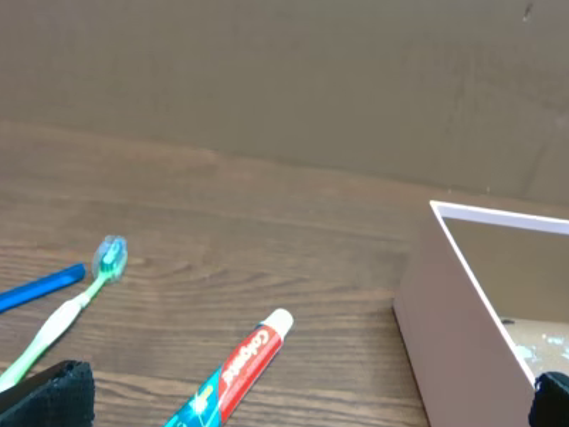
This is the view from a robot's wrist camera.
| the green toothbrush at (108, 264) lateral side relative to the gripper | left |
| TCP approach offset of the box at (538, 294) | 26cm |
| the green toothbrush at (108, 264) forward offset from the gripper tips along the gripper's pointing direction | 23cm |
| lateral move to align with the box at (538, 294) | 19cm to the right |
